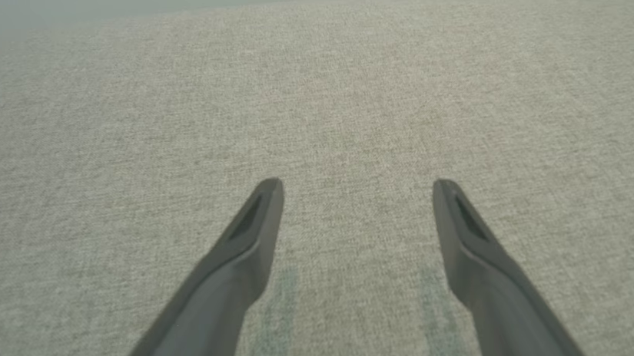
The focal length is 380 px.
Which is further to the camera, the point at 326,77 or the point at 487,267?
the point at 326,77

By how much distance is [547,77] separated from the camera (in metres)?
0.193

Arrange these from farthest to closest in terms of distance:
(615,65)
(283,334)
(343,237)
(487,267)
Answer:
(615,65) → (343,237) → (283,334) → (487,267)

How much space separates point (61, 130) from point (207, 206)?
0.328ft

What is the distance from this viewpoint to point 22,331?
4.82 inches

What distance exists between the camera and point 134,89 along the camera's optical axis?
0.212 meters

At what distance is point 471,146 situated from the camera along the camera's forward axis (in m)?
0.161

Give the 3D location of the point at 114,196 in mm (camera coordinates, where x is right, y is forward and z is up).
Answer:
(-82, 158, -7)

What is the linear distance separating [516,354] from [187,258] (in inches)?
4.29

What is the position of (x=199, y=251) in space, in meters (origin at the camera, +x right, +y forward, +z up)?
(-0.041, 0.137, -0.026)

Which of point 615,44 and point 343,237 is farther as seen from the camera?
point 615,44

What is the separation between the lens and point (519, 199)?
0.139 metres

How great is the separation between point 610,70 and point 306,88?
0.171m

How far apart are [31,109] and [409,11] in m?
0.249

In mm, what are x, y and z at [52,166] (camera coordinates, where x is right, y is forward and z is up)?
(-117, 173, 5)

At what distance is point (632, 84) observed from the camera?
184mm

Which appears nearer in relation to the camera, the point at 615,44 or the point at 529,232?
the point at 529,232

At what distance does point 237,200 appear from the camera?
5.94 inches

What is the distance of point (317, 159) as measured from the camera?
0.163 metres

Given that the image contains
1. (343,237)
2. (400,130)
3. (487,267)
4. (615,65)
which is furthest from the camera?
(615,65)

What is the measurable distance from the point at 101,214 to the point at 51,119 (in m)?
0.084

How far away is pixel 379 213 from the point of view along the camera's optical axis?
14.1cm

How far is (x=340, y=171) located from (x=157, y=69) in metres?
0.140
